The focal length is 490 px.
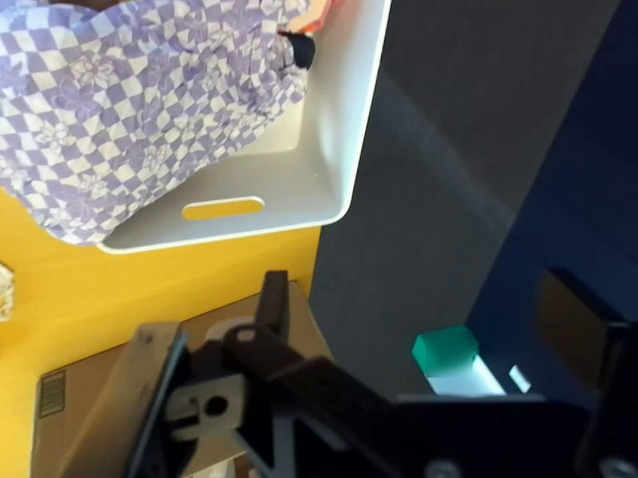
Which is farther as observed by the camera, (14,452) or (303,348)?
(14,452)

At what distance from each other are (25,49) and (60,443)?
55.2cm

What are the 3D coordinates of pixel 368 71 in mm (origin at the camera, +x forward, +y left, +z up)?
(508, -52, 175)

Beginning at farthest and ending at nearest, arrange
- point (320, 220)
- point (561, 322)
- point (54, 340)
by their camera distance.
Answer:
point (54, 340)
point (320, 220)
point (561, 322)

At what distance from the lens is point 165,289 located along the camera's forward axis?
790 millimetres

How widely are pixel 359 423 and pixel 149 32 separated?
1.347 ft

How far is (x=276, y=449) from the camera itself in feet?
0.327

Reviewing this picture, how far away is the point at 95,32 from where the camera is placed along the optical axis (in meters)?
0.378

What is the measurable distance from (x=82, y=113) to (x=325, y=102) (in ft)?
0.991

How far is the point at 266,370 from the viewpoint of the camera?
10.0cm

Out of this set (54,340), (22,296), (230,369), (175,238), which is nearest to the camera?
(230,369)

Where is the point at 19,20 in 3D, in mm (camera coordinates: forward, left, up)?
(368, 223, 163)

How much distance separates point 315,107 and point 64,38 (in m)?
0.330

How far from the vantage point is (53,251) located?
2.220 ft

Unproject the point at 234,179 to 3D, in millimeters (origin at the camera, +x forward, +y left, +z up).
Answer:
(658, 114, 80)

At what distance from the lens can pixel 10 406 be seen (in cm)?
83.2

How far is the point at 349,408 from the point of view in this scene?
8.5cm

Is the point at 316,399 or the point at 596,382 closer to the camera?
the point at 316,399

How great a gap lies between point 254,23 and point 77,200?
235 millimetres

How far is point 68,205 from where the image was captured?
44.6 cm

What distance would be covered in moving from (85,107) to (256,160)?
307mm

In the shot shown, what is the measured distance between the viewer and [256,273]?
33.02 inches

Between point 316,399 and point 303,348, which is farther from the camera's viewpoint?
point 303,348
